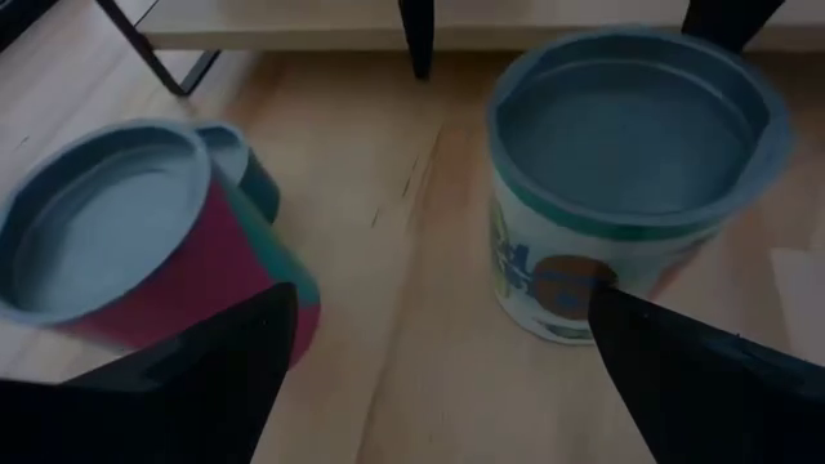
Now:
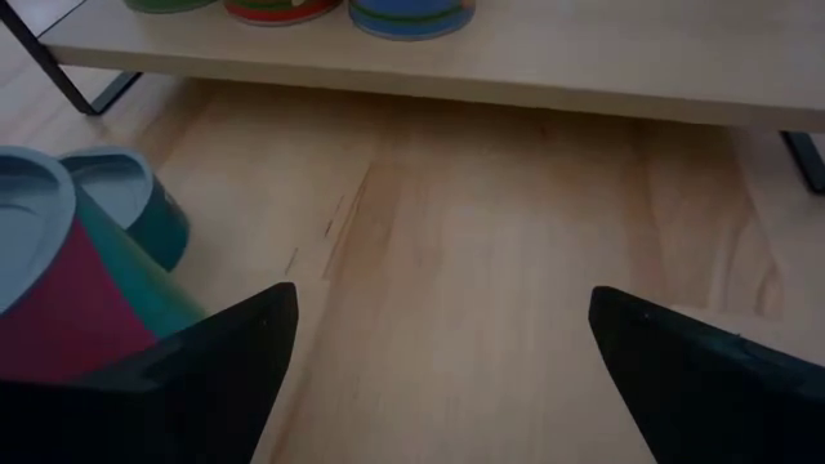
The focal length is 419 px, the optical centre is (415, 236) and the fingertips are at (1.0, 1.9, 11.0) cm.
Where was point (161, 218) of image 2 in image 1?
[258, 181]
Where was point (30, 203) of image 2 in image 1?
[169, 166]
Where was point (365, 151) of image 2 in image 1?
[434, 114]
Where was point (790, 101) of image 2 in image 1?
out of view
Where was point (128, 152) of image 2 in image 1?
[224, 124]
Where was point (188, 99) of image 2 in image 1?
[263, 75]
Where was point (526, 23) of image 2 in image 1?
out of view
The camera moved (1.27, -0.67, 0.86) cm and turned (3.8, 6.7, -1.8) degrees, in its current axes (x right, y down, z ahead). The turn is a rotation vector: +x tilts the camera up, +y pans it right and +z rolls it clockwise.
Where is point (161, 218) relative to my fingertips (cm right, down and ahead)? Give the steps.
Match in image 1: (258, 181)
Lens distortion: small
Corrected for the turn = (258, 181) rotated by (-3.8, -6.7, 1.8) degrees = (202, 201)
Shift in x = 202 - 161 = 41 px
Pixels from centre = 202 - 415 = -213 px
Depth = (focal length * move right - pixels from centre * move ahead) / shift = (419 * 1.27 - (-213) * 0.86) / 41 = (532.13 - (-183.18)) / 41 = 715.31 / 41 = 17.4 cm
Right of the camera = (x - centre x) * depth / focal length = (161 - 415) * 17.4 / 419 = -10.5 cm
Down from the camera = (y - centre y) * depth / focal length = (218 - 236) * 17.4 / 419 = -0.7 cm
From the fingertips = (right, down, depth) - fingertips = (-10.5, -0.7, 17.4) - (1.0, 1.9, 11.0) = (-11.5, -2.6, 6.4) cm
Between the fingers? no
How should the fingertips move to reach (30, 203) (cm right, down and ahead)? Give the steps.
Match in image 1: (169, 166)
Lens distortion: small
Corrected for the turn = (169, 166) rotated by (-3.8, -6.7, 1.8) degrees = (103, 181)
Shift in x = 103 - 30 = 73 px
Pixels from centre = 103 - 415 = -312 px
Depth = (focal length * move right - pixels from centre * move ahead) / shift = (419 * 1.27 - (-312) * 0.86) / 73 = (532.13 - (-268.32)) / 73 = 800.45 / 73 = 11.0 cm
Right of the camera = (x - centre x) * depth / focal length = (30 - 415) * 11.0 / 419 = -10.1 cm
Down from the camera = (y - centre y) * depth / focal length = (203 - 236) * 11.0 / 419 = -0.9 cm
From the fingertips = (right, down, depth) - fingertips = (-10.1, -0.9, 11.0) - (1.0, 1.9, 11.0) = (-11.1, -2.8, 0.0) cm
Between the fingers? no
